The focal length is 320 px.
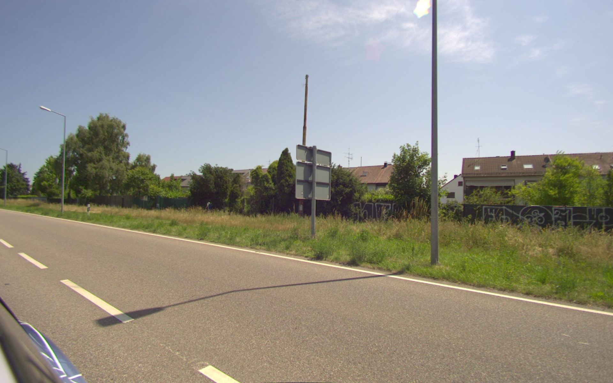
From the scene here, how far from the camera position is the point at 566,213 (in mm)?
17536

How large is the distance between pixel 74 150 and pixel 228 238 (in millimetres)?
50132

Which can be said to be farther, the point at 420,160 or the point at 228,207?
the point at 228,207

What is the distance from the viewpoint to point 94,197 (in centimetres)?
5294

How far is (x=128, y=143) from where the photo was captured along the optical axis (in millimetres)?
54648

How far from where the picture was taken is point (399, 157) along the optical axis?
803 inches

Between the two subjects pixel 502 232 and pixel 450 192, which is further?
pixel 450 192

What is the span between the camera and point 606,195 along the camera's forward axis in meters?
21.6

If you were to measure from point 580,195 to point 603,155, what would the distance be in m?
37.2

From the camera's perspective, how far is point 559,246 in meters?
8.38

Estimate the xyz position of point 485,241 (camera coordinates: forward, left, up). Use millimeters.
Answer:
(9093, -5234, -1422)

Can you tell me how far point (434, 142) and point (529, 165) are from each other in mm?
53130

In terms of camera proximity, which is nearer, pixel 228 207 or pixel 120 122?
pixel 228 207

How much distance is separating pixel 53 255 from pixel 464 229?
1174 centimetres

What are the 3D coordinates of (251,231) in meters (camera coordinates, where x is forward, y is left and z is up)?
(13.84, 2.19, -1.75)

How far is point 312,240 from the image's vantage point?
10657 mm

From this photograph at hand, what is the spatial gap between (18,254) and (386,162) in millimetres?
59846

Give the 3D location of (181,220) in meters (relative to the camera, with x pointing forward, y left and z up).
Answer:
(19.58, 7.37, -1.79)

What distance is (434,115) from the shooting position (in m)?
6.75

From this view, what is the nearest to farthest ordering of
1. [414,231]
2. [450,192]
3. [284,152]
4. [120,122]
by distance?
1. [414,231]
2. [450,192]
3. [284,152]
4. [120,122]

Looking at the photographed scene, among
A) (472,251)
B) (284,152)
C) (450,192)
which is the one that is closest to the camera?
(472,251)

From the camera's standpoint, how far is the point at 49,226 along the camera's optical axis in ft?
56.0

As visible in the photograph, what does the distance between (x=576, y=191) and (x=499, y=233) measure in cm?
1626
